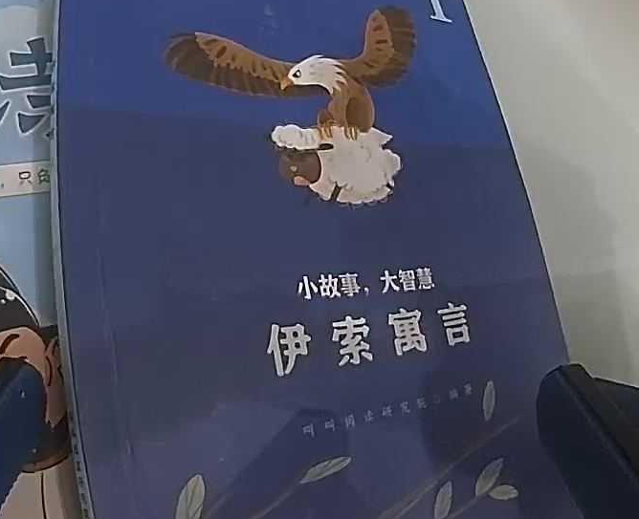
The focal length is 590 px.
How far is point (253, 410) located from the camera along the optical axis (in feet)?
0.430

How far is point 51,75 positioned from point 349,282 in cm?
9.4

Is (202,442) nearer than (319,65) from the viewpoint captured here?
Yes

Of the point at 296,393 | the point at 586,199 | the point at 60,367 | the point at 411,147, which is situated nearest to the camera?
the point at 60,367

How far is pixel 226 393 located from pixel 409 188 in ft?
0.288

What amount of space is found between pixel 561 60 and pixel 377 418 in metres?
0.193

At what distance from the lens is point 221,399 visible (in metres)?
0.127

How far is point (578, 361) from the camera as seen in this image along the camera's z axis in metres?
0.202

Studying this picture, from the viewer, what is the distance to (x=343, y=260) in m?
0.158

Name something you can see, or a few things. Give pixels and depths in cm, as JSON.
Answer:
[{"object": "dark blue book", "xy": [296, 249], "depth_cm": 15.1}, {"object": "white table", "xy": [630, 20], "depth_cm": 28.3}]

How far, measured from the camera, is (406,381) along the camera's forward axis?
6.19 inches

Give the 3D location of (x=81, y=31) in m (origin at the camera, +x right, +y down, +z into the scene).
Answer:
(-0.060, -0.057, 0.132)

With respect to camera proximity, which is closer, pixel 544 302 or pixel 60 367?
pixel 60 367

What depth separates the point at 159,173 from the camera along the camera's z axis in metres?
0.135

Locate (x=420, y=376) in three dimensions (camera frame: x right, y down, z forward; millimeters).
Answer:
(28, 33, 160)

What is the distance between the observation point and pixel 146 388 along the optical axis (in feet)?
0.388

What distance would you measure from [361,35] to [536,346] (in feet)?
0.399

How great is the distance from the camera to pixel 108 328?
11.7 cm
